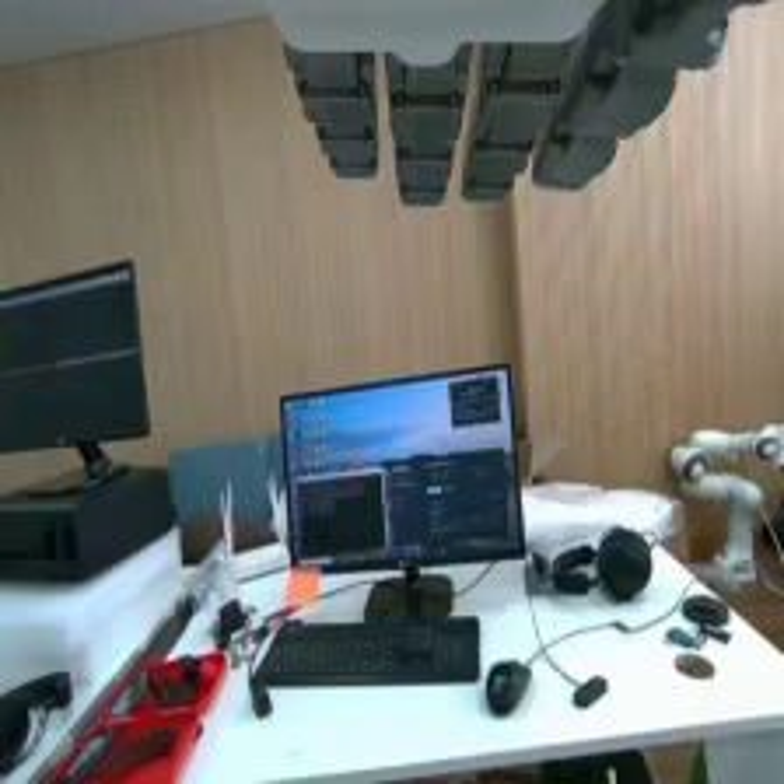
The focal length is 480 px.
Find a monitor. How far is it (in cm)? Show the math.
Position in the image: (411, 474)
Opposite edges: (289, 502), (516, 484)
Size in the image = √((516 - 289)² + (502 - 484)²) = 228 px
True size ≈ 52.8 cm
Distance from the camera = focal length · true size / size in the image = 480 · 52.8 / 228 = 111.2 cm
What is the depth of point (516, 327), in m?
2.718
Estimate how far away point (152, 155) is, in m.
2.859
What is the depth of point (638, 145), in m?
2.483
